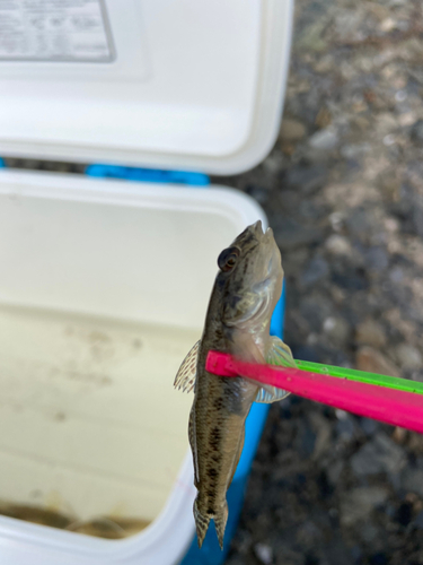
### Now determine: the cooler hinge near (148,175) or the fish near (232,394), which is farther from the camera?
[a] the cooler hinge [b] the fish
a

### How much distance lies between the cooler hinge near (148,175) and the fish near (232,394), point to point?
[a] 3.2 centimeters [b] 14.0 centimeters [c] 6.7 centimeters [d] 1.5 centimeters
b

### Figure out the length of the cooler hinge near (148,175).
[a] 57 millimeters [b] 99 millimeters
a

